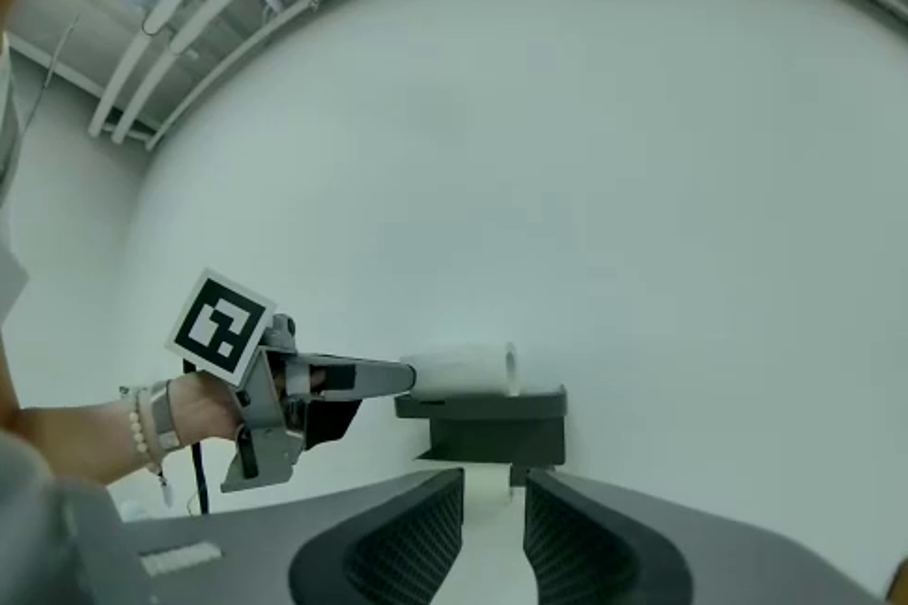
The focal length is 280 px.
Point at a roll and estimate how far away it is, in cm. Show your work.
Pixel: (466, 370)
Edges: (459, 346), (462, 396)
Apparent size = √((462 − 459)² + (396 − 346)²) = 50 px
Actual size ≈ 4.4 cm
Depth = focal length × actual size ÷ apparent size = 280 × 4.4 ÷ 50 = 24.6 cm
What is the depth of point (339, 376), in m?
0.20
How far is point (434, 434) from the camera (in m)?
0.31
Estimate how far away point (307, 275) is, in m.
0.40
